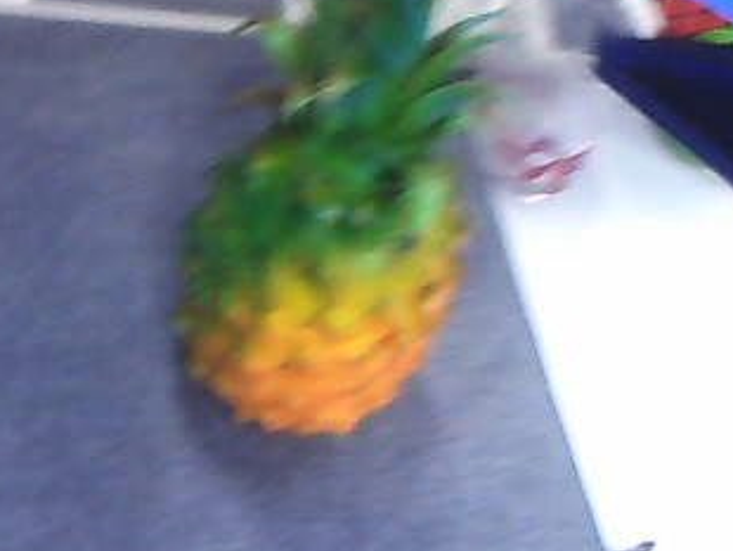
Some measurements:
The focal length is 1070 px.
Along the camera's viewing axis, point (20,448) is 0.410m out.
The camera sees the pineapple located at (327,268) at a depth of 0.365m.
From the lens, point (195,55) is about 0.554m away.
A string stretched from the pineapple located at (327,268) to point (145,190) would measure 0.162m.
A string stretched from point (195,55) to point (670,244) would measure 0.279m.
